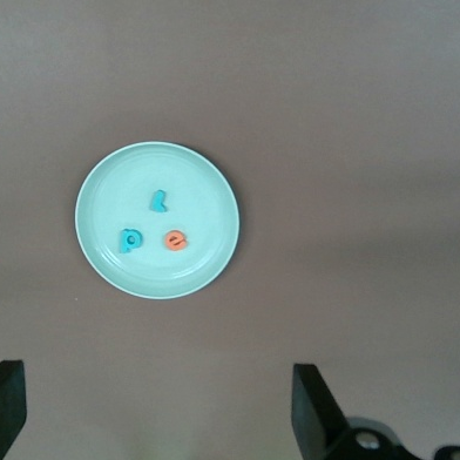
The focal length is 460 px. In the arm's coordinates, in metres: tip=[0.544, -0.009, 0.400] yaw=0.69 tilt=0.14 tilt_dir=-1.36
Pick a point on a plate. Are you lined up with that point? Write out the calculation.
Plate: pixel (202, 189)
Where the gripper would land: (201, 179)
Gap right in the picture ≈ 0.000 m
Gap up in the picture ≈ -0.013 m
Picture right, in the arm's axes = (cos(yaw), sin(yaw)) = (cos(0.69), sin(0.69)) = (0.771, 0.637)
Picture up, in the arm's axes = (-sin(yaw), cos(yaw)) = (-0.637, 0.771)
Move = gap right × picture right + gap up × picture up = 0.000 × (0.771, 0.637) + (-0.013) × (-0.637, 0.771) = (0.008, -0.010) m
Target = tip + move = (0.544, -0.009) + (0.008, -0.010) = (0.552, -0.019) m
Length of the move = √(0.008² + (-0.010)²) = 0.013 m
Lined up (within 0.02 m)? 0.013 < 0.02, so yes
